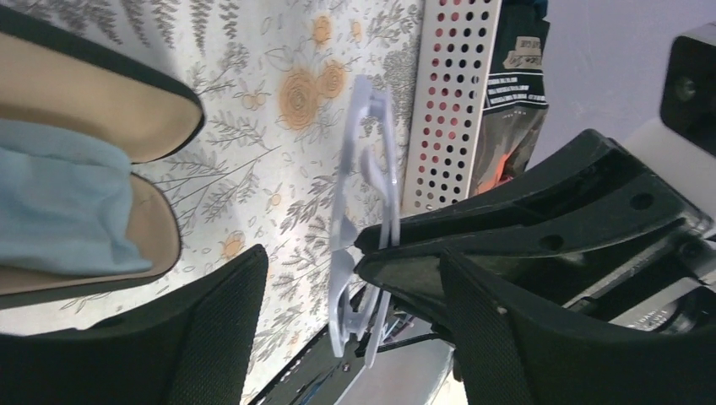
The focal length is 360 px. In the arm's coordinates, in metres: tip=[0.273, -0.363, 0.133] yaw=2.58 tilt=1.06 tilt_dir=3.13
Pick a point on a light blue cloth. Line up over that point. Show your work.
Light blue cloth: pixel (66, 189)
Going straight down, the gripper lands at: (179, 192)
Offset right in the image ≈ -0.057 m
Offset up in the image ≈ 0.023 m
Image right, in the arm's axes = (cos(yaw), sin(yaw)) = (cos(2.58), sin(2.58)) = (-0.846, 0.533)
Image up, in the arm's axes = (-sin(yaw), cos(yaw)) = (-0.533, -0.846)
Move = offset right × image right + offset up × image up = -0.057 × (-0.846, 0.533) + 0.023 × (-0.533, -0.846) = (0.036, -0.050) m
Goal = tip + move = (0.273, -0.363) + (0.036, -0.050) = (0.309, -0.413) m
Distance to move = √(0.036² + (-0.050)²) = 0.062 m
Lined up before moving (within 0.02 m)? 0.062 ≥ 0.02, so no
